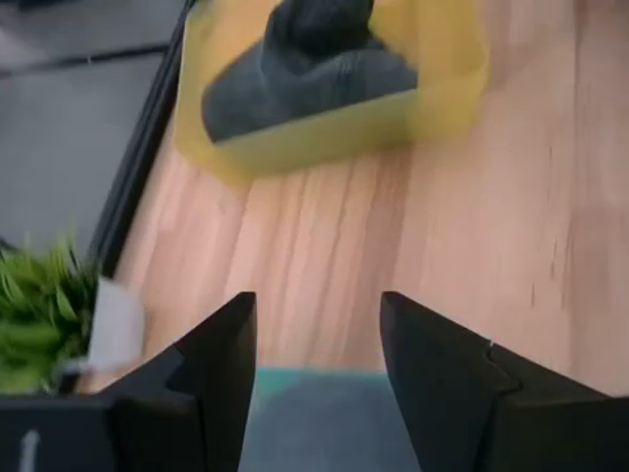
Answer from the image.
Input: Checking alignment with the yellow bin at (x=429, y=28): does the arm go left or right?
Output: right
Input: Horizontal alignment with the small potted plant at (x=9, y=300) requires moving which way, left or right?
Output: left
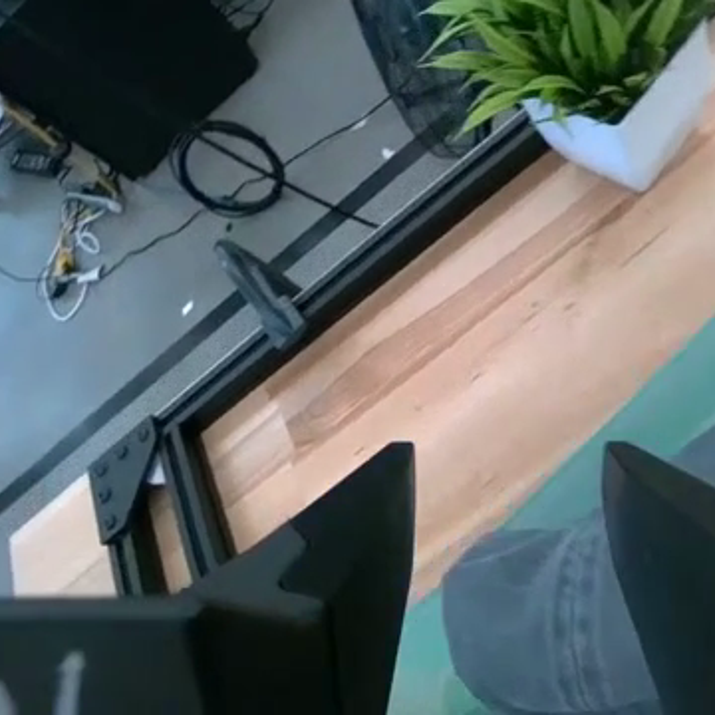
Input: Checking alignment with the white pot at (x=622, y=149): does the arm go left or right?
Output: right
Input: Horizontal alignment with the small potted plant at (x=600, y=62) requires moving which way, left or right?
Output: right
